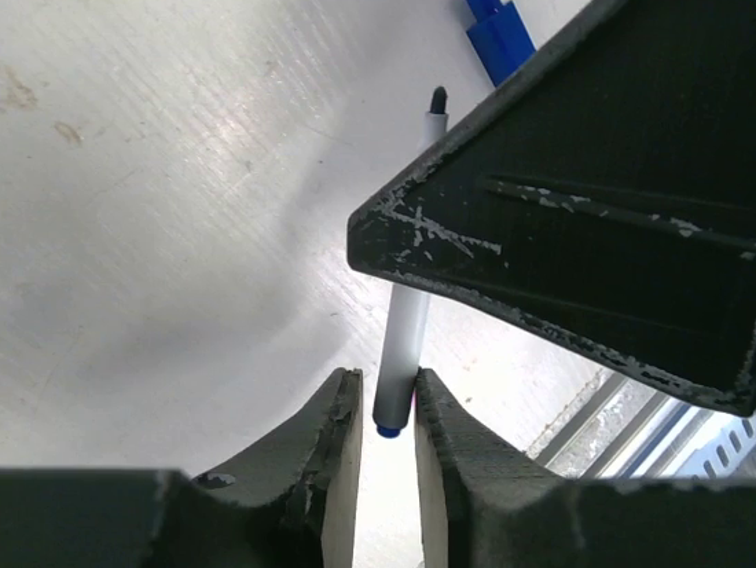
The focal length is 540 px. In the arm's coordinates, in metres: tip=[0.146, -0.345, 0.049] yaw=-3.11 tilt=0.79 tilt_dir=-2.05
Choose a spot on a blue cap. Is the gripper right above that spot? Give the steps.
Blue cap: pixel (501, 40)
Spot straight below the gripper: (387, 380)
Offset right in the image ≈ 0.047 m
Offset up in the image ≈ 0.098 m
Image right, in the arm's axes = (cos(yaw), sin(yaw)) = (cos(-3.11), sin(-3.11)) = (-1.000, -0.032)
Image up, in the arm's axes = (-sin(yaw), cos(yaw)) = (0.032, -1.000)
Move = offset right × image right + offset up × image up = 0.047 × (-1.000, -0.032) + 0.098 × (0.032, -1.000) = (-0.044, -0.100) m
New position = tip + move = (0.146, -0.345) + (-0.044, -0.100) = (0.102, -0.445) m
Length of the move = √((-0.044)² + (-0.100)²) = 0.109 m
Lined up (within 0.02 m)? 0.109 ≥ 0.02, so no
